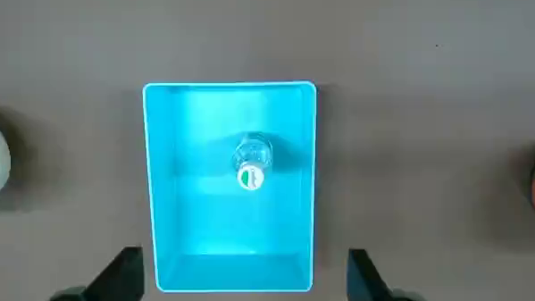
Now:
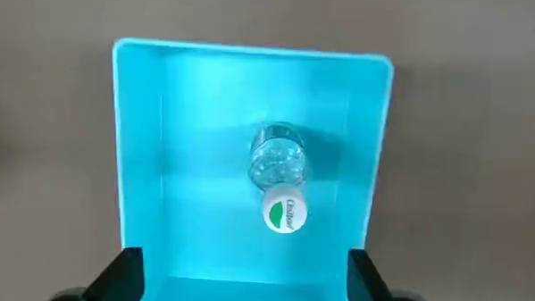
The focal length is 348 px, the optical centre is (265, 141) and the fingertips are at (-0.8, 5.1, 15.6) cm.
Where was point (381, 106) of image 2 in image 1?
[312, 115]
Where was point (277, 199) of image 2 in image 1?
[244, 168]
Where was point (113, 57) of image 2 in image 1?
[143, 96]
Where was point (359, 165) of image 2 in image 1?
[301, 157]
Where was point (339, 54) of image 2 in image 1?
[283, 82]
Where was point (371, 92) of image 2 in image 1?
[305, 105]
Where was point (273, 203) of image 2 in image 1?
[243, 171]
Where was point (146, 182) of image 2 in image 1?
[165, 180]
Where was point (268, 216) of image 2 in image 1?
[240, 180]
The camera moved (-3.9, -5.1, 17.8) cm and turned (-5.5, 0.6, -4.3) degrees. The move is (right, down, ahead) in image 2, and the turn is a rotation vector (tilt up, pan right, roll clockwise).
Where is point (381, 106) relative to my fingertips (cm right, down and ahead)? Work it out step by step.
Match in image 1: (312, 115)
Lens distortion: small
With the camera's turn undone = (312, 115) rotated by (5.5, -0.6, 4.3) degrees = (312, 85)
Disparity in x = 312 - 381 = -69 px
Pixels from centre = 312 - 265 = 47 px
Depth = (focal length * move right - pixels from centre * move ahead) / disparity = (348 * (-3.9) - 47 * 17.8) / (-69) = (-1357.2 - 836.6) / (-69) = -2193.8 / (-69) = 31.8 cm
Right of the camera = (x - centre x) * depth / focal length = (381 - 265) * 31.8 / 348 = 10.6 cm
Down from the camera = (y - centre y) * depth / focal length = (106 - 141) * 31.8 / 348 = -3.2 cm
From the fingertips = (right, down, depth) - fingertips = (10.6, -3.2, 31.8) - (-0.8, 5.1, 15.6) = (11.4, -8.3, 16.2) cm
Between the fingers? no
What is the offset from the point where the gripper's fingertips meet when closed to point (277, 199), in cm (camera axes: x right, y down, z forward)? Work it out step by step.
Match in image 1: (244, 168)
Lens distortion: small
With the camera's turn undone = (244, 168) rotated by (5.5, -0.6, 4.3) degrees = (240, 133)
Disparity in y = 133 - 199 = -66 px
Pixels from centre = 133 - 141 = -8 px
Depth = (focal length * move down - pixels from centre * move ahead) / disparity = (348 * (-5.1) - (-8) * 17.8) / (-66) = (-1774.8 - (-142.4)) / (-66) = -1632.4 / (-66) = 24.7 cm
Right of the camera = (x - centre x) * depth / focal length = (277 - 265) * 24.7 / 348 = 0.9 cm
Down from the camera = (y - centre y) * depth / focal length = (199 - 141) * 24.7 / 348 = 4.1 cm
From the fingertips = (right, down, depth) - fingertips = (0.9, 4.1, 24.7) - (-0.8, 5.1, 15.6) = (1.7, -1.0, 9.1) cm
Between the fingers? no
